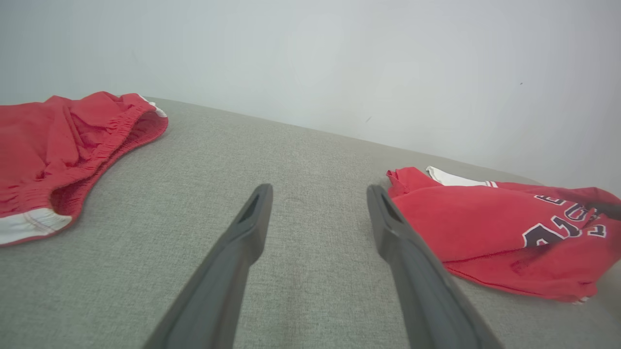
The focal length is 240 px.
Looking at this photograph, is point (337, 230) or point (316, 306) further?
point (337, 230)

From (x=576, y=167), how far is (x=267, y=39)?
1116 millimetres

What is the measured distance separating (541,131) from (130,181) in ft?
3.400

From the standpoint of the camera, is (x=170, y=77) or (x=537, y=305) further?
(x=170, y=77)

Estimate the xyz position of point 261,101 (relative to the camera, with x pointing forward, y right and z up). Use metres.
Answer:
(0.604, -0.130, 0.215)

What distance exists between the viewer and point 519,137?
71.8 cm

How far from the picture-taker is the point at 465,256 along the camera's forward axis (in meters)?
0.241

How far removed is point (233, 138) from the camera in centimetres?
34.4

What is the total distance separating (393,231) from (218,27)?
24.03 inches

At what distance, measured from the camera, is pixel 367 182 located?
326 mm

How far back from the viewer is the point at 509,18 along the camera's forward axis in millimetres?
539

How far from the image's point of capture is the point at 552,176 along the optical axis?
0.808 metres

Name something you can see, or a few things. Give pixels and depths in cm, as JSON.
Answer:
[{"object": "grey cushion", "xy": [300, 155], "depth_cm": 34.4}]

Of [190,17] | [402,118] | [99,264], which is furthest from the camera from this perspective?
[402,118]

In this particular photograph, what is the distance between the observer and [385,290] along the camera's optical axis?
203 millimetres

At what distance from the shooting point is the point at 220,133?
349 millimetres

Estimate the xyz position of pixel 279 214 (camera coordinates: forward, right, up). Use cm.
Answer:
(23.9, -3.3, -3.0)

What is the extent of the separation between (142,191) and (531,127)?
3.237 feet
